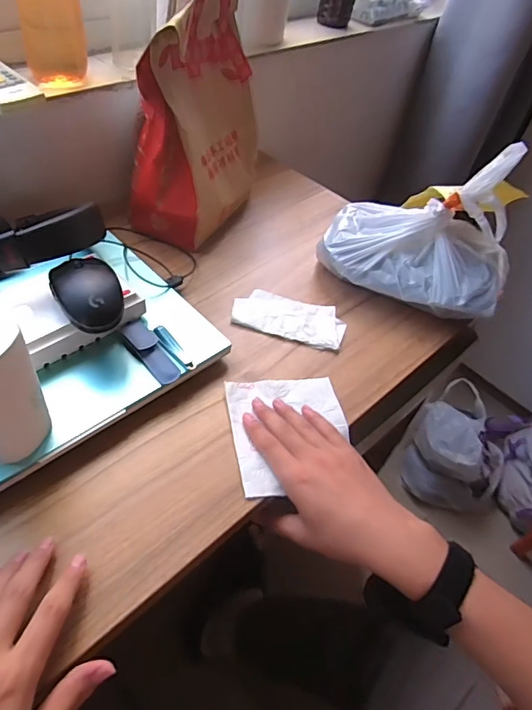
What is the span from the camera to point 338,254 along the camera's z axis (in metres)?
0.602

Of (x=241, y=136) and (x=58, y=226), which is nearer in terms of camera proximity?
(x=58, y=226)

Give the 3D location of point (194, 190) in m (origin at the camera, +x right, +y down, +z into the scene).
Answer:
(-0.089, -0.204, 0.583)

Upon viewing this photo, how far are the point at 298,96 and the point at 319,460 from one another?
93.7 cm

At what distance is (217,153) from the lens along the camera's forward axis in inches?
24.74

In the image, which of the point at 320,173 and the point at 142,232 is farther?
the point at 320,173

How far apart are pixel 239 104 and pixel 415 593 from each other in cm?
61.0

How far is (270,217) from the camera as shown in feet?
2.401

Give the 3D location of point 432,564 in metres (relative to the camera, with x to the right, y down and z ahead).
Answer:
(0.123, 0.157, 0.374)

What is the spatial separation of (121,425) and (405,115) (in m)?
1.021

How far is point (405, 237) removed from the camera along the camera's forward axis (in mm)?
592

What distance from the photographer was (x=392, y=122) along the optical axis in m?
1.129

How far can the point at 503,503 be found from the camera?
1326mm

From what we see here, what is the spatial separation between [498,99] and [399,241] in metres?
0.638

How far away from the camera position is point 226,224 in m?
0.702

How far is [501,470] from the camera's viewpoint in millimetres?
1338

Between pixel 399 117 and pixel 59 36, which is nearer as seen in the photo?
pixel 59 36

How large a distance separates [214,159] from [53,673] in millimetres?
564

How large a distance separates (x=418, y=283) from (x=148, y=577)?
425 millimetres

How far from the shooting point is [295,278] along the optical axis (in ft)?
2.111

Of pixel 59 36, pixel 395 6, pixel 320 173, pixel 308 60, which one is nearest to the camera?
pixel 59 36

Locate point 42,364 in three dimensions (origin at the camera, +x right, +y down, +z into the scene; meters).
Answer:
(-0.219, 0.009, 0.451)

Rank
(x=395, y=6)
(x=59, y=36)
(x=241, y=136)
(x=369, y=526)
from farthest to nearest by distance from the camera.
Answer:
(x=395, y=6) > (x=241, y=136) > (x=59, y=36) > (x=369, y=526)
